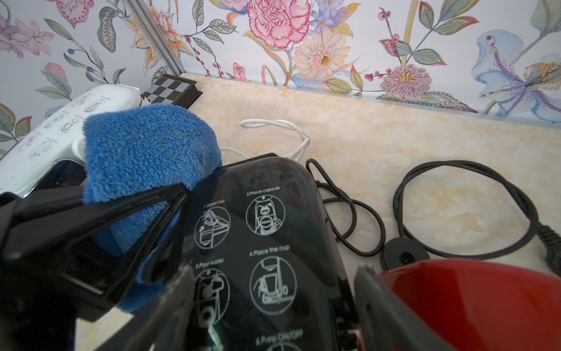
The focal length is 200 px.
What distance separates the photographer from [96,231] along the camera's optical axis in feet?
0.34

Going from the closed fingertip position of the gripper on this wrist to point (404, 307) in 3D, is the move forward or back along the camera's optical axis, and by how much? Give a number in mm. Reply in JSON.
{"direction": "back", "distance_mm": 27}

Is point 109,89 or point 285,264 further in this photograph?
point 109,89

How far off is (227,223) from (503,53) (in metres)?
0.50

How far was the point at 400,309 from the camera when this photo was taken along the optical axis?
0.219 feet

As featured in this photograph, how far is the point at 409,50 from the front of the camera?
374 mm

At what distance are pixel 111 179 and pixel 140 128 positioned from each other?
0.109 feet

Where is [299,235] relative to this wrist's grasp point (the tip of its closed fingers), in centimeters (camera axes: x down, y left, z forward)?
(-1.9, -1.2, 0.5)

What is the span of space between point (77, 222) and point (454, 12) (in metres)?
0.51

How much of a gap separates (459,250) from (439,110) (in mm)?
271

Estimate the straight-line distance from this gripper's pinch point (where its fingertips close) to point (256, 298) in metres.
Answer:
0.01

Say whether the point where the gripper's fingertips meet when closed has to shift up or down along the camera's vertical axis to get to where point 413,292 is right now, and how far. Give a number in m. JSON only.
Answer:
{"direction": "down", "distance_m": 0.036}

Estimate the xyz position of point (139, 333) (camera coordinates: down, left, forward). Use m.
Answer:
(0.046, 0.040, 0.059)

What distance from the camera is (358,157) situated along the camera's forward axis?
38.7 centimetres

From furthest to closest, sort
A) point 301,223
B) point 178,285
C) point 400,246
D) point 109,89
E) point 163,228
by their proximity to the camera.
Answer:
point 400,246
point 109,89
point 163,228
point 301,223
point 178,285

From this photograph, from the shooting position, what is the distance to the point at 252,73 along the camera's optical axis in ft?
1.93

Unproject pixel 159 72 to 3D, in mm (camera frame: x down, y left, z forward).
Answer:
(-311, 398, 685)

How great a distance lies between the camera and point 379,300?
0.07m

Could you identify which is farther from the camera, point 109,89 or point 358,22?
point 358,22

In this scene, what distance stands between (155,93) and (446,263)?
0.71m

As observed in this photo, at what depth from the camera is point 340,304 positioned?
0.08m

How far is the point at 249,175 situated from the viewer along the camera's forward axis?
12.6cm

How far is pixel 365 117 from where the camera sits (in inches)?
17.09

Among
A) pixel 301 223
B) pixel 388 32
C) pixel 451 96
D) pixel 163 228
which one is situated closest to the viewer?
pixel 301 223

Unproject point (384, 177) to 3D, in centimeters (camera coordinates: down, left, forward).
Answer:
(1.5, -20.0, 35.5)

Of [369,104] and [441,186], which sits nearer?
[441,186]

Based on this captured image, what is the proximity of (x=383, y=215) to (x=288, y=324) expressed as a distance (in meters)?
0.30
